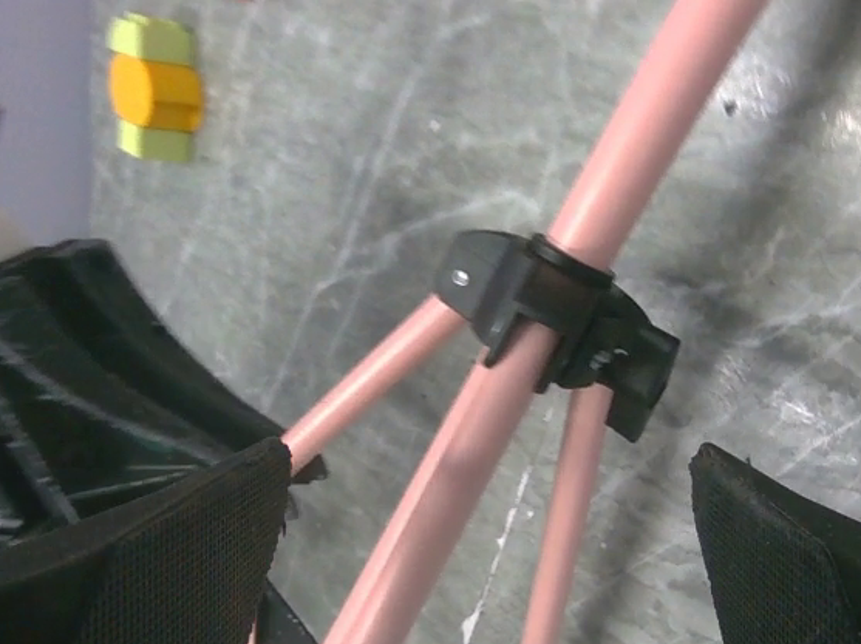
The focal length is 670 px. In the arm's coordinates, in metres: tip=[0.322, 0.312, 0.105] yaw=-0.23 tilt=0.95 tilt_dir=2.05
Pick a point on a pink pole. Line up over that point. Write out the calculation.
Pink pole: at (704, 31)
Going straight down, the gripper lands at: (612, 409)
Gap right in the image ≈ 0.024 m
Gap up in the image ≈ 0.092 m
Image right, in the arm's axes = (cos(yaw), sin(yaw)) = (cos(-0.23), sin(-0.23)) = (0.974, -0.228)
Image up, in the arm's axes = (-sin(yaw), cos(yaw)) = (0.228, 0.974)
Move = gap right · image right + gap up · image up = 0.024 · (0.974, -0.228) + 0.092 · (0.228, 0.974) = (0.044, 0.084) m
New position = tip + move = (0.322, 0.312) + (0.044, 0.084) = (0.366, 0.396) m
Distance to move = √(0.044² + 0.084²) = 0.095 m
Lined up before moving (within 0.02 m)? 0.095 ≥ 0.02, so no
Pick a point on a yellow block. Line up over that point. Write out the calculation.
Yellow block: at (156, 99)
Going straight down, the gripper lands at: (612, 409)
Gap right in the image ≈ -0.339 m
Gap up in the image ≈ 0.126 m
Image right, in the arm's axes = (cos(yaw), sin(yaw)) = (cos(-0.23), sin(-0.23)) = (0.974, -0.228)
Image up, in the arm's axes = (-sin(yaw), cos(yaw)) = (0.228, 0.974)
Move = gap right · image right + gap up · image up = -0.339 · (0.974, -0.228) + 0.126 · (0.228, 0.974) = (-0.301, 0.200) m
New position = tip + move = (0.322, 0.312) + (-0.301, 0.200) = (0.021, 0.512) m
Distance to move = √((-0.301)² + 0.200²) = 0.361 m
Lined up before moving (within 0.02 m)? 0.361 ≥ 0.02, so no
